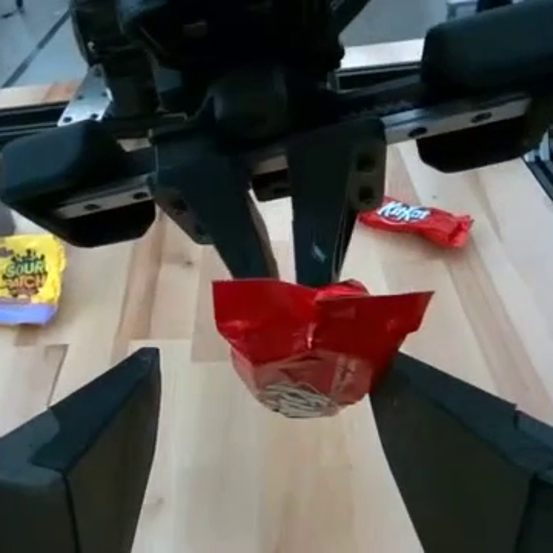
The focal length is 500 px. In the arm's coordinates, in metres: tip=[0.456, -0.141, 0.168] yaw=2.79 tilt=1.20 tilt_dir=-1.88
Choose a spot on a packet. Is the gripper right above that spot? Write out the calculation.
Packet: at (317, 346)
Going straight down, the gripper lands at: (267, 367)
Gap right in the image ≈ 0.009 m
Gap up in the image ≈ -0.008 m (as if seen from straight overhead; perspective puts the point's pixel above the landing spot)
Image right, in the arm's axes = (cos(yaw), sin(yaw)) = (cos(2.79), sin(2.79)) = (-0.939, 0.344)
Image up, in the arm's axes = (-sin(yaw), cos(yaw)) = (-0.344, -0.939)
Move = gap right × image right + gap up × image up = 0.009 × (-0.939, 0.344) + (-0.008) × (-0.344, -0.939) = (-0.006, 0.011) m
Target = tip + move = (0.456, -0.141) + (-0.006, 0.011) = (0.450, -0.130) m
Length of the move = √((-0.006)² + 0.011²) = 0.013 m
Lined up (within 0.02 m)? 0.013 < 0.02, so yes
